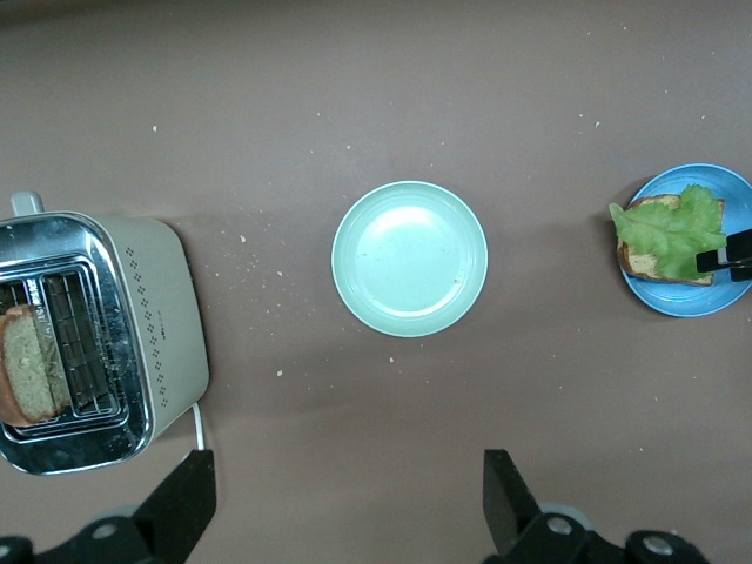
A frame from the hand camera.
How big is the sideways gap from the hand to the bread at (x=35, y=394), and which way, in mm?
left by 297 mm
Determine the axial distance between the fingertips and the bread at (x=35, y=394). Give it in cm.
about 23.3 cm
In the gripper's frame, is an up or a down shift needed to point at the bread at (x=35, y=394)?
down
